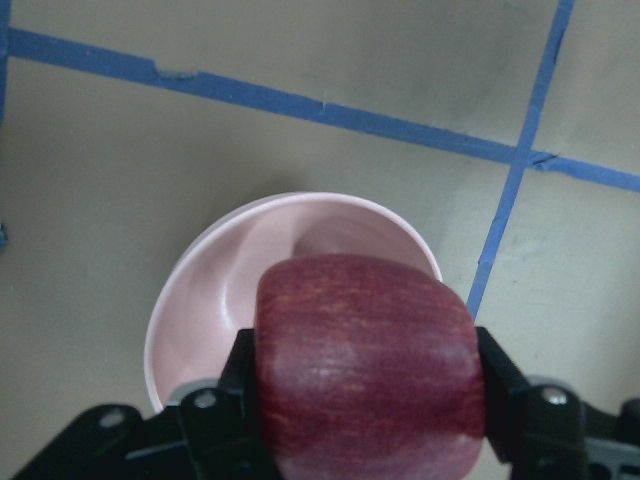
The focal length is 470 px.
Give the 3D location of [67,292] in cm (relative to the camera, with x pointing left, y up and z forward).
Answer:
(11.4, -2.4, 20.4)

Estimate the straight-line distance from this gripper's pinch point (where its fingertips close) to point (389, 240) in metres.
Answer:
0.069

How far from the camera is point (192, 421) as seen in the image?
9.9 centimetres

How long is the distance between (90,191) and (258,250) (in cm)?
7.6

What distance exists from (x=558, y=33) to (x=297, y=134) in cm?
15.2

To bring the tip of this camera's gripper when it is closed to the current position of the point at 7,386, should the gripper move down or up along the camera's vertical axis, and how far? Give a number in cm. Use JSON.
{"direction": "down", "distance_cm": 2.7}

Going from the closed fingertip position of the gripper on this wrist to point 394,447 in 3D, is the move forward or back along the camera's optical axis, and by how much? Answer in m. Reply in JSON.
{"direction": "back", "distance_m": 0.043}

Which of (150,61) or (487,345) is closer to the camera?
(487,345)

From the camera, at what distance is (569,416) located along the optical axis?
0.099m

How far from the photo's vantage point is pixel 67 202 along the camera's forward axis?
193 mm

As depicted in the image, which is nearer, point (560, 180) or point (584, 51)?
point (584, 51)

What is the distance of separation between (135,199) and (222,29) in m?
0.080

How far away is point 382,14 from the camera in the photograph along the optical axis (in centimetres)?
21.3

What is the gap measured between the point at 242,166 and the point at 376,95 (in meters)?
0.072

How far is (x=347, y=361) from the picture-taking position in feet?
0.385

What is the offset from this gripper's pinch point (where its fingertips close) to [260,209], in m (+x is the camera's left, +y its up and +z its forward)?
(0.041, 0.051, 0.042)

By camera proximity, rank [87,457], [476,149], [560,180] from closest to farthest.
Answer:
[87,457]
[476,149]
[560,180]

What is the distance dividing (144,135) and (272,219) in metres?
0.065

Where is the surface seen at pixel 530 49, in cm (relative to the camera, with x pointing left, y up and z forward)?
(-10.6, 9.9, 24.4)

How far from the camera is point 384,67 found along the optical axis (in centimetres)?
22.1

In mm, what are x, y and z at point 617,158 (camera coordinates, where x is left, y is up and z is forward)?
(-177, 49, 286)

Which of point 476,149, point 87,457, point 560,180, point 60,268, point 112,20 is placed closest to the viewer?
point 87,457

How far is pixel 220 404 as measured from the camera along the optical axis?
0.108 metres

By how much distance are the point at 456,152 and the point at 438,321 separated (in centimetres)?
14.2

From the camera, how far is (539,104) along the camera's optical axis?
25.5 cm

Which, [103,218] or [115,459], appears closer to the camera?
[115,459]

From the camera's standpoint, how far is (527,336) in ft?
1.003
